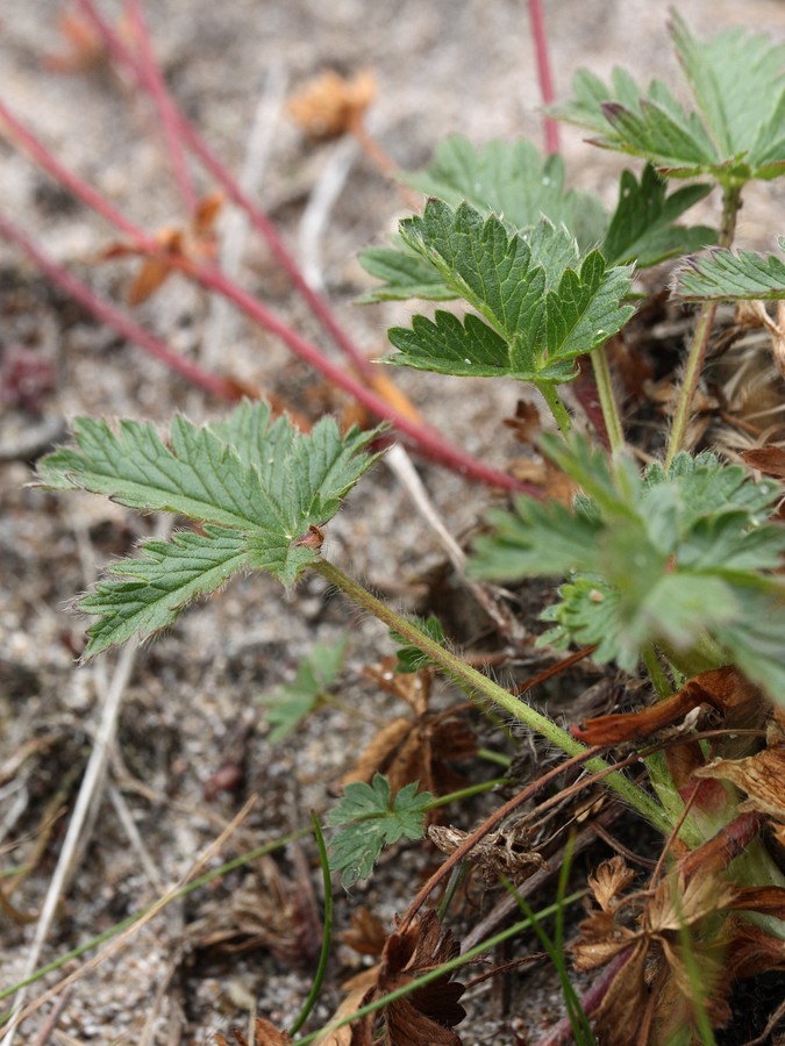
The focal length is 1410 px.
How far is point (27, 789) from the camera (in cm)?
15.1
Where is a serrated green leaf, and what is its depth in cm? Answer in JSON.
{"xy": [211, 492], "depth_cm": 12.6}
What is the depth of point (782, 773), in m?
0.111
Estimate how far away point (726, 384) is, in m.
0.142
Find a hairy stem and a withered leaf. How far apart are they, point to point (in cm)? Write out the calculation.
Hairy stem: pixel (496, 693), depth: about 11.9 cm
Withered leaf: pixel (677, 707), depth: about 11.6 cm
Difference across the image: about 1.5 cm
Depth difference = 11.9 - 11.6 = 0.3 cm
Distance = sqrt(difference across the image^2 + depth difference^2) = sqrt(1.5^2 + 0.3^2) = 1.5 cm
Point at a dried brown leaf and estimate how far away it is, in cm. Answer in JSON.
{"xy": [493, 852], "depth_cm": 11.8}
